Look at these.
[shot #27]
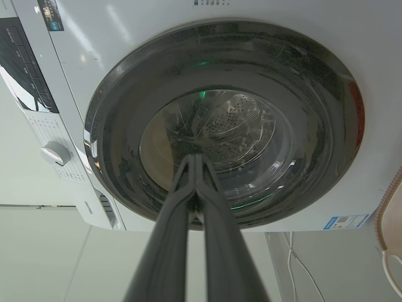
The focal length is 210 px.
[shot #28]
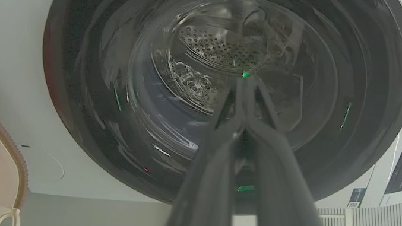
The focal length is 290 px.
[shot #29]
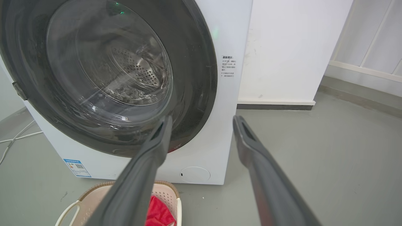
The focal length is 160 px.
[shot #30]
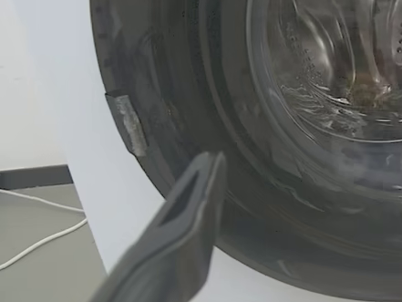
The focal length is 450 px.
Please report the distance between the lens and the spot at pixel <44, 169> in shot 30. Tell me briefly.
Roughly 1192 millimetres.

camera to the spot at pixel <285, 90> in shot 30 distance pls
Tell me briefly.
Roughly 371 millimetres from the viewpoint.

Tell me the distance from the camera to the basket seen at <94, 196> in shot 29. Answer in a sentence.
It's 475 millimetres away.

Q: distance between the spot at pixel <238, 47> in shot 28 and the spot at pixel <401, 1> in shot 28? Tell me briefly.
Just about 230 millimetres.

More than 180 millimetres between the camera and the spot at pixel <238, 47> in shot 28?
Yes

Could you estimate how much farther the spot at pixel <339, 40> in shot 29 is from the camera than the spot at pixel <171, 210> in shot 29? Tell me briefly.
Estimated 640 millimetres.

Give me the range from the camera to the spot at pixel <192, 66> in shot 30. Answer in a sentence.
It's about 329 millimetres away.

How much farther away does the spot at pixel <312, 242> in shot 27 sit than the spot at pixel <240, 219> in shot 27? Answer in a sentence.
The spot at pixel <312, 242> in shot 27 sits 446 millimetres further back.

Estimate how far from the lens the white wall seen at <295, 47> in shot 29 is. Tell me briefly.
Roughly 848 millimetres.

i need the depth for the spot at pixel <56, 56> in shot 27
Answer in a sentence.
The depth is 314 millimetres.

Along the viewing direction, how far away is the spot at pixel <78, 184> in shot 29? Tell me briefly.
Roughly 644 millimetres.

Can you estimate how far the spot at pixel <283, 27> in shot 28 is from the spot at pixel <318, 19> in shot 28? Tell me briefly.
Around 56 millimetres, point to point.

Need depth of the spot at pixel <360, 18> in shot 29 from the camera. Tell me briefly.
1013 millimetres, roughly.

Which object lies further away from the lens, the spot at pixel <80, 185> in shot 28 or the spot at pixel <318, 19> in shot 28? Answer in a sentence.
That would be the spot at pixel <80, 185> in shot 28.

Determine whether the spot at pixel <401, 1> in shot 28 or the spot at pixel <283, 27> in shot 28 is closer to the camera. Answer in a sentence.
It looks like the spot at pixel <401, 1> in shot 28 is nearer.

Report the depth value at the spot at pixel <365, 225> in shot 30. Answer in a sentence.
I'd estimate 391 millimetres.

